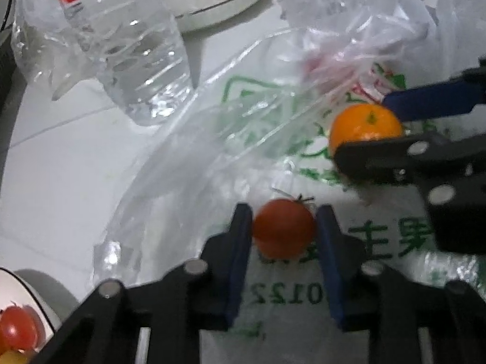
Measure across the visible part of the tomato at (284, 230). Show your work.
Actual size: about 2.8 cm
Endpoints: (283, 198), (285, 260)
Size in pixels = sqrt((285 - 283)^2 + (260 - 198)^2) = 62 px
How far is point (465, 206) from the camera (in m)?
0.056
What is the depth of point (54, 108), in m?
0.239
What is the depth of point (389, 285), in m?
0.069
